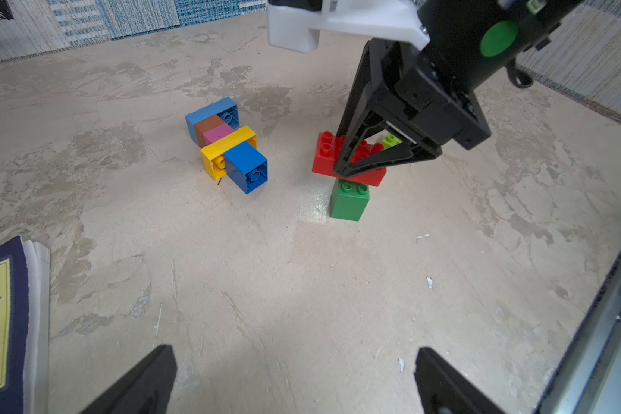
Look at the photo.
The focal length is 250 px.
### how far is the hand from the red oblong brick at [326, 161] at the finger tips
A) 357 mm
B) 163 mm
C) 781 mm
B)

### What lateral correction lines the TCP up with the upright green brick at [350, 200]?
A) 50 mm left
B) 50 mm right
B)

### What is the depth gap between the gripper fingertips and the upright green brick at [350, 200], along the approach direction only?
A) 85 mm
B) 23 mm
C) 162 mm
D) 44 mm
C)

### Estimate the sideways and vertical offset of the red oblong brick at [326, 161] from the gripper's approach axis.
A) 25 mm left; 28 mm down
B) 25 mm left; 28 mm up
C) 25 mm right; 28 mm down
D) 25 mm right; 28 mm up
D)

